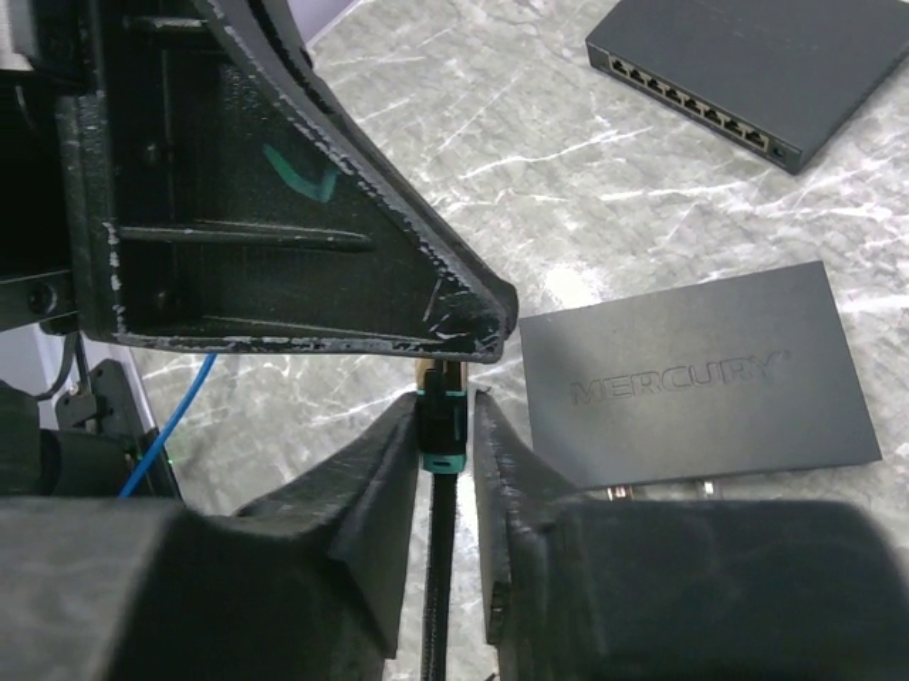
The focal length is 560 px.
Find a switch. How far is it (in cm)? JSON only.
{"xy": [696, 375], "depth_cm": 28.3}
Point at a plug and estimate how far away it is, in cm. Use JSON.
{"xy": [442, 427], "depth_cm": 13.5}
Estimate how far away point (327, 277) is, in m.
0.122
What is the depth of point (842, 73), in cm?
30.2
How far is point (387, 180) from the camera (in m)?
0.120
